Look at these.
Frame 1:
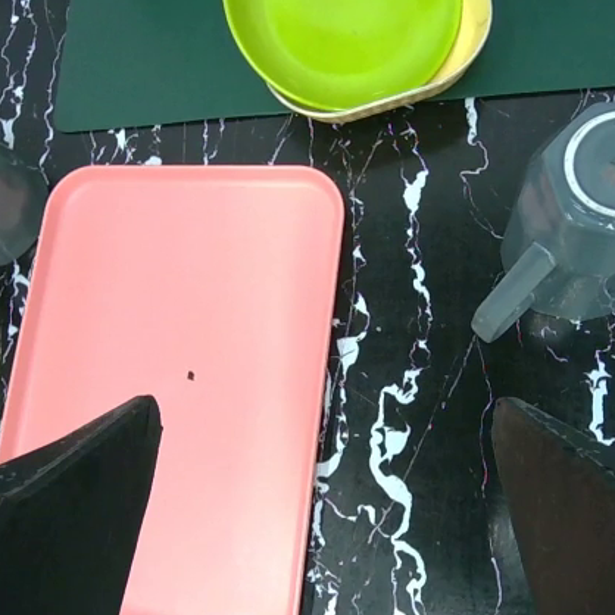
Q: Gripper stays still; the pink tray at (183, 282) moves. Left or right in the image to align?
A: right
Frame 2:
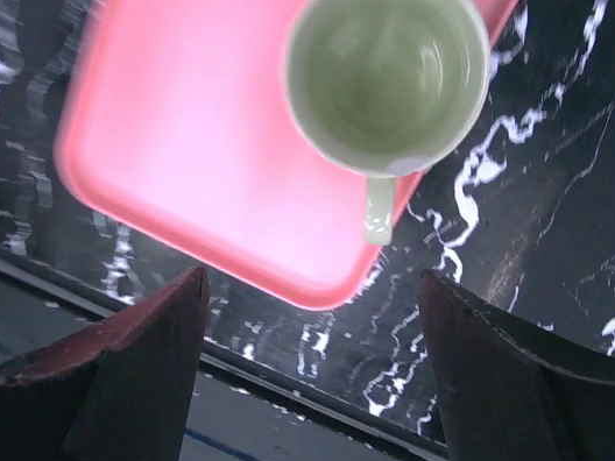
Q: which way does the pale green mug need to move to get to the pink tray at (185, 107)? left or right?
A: left
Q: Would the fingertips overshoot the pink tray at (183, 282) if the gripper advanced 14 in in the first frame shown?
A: yes
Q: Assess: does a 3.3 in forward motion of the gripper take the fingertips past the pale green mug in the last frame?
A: no
